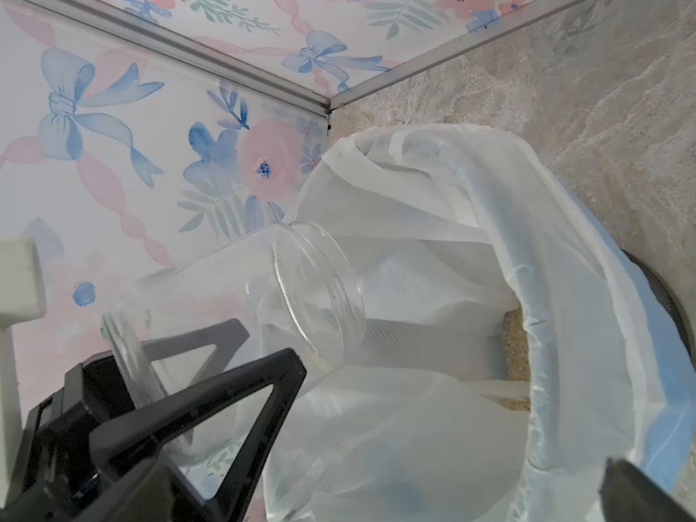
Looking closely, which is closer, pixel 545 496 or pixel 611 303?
pixel 545 496

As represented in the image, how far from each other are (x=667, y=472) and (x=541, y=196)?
12.9cm

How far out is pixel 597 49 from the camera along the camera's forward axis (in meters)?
0.42

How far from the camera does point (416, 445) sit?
1.025 feet

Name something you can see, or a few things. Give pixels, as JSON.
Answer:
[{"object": "clear glass jar", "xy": [265, 297]}]

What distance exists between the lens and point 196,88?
0.76m

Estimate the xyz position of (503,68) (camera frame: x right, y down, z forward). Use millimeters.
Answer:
(190, -221, 521)

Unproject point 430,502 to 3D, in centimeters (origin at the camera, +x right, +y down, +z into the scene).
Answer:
(5.3, 14.0, 28.8)

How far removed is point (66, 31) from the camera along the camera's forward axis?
2.147 feet

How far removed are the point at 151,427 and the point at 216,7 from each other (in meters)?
0.60

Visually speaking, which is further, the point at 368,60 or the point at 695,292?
the point at 368,60

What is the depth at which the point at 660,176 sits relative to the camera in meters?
0.37

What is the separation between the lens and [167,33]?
706mm

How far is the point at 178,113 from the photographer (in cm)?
74.3

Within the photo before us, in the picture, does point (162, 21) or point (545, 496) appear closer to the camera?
point (545, 496)

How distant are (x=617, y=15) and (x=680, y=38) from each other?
7.1 centimetres

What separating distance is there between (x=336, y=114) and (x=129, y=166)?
0.34 meters

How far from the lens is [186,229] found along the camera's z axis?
74.7 centimetres
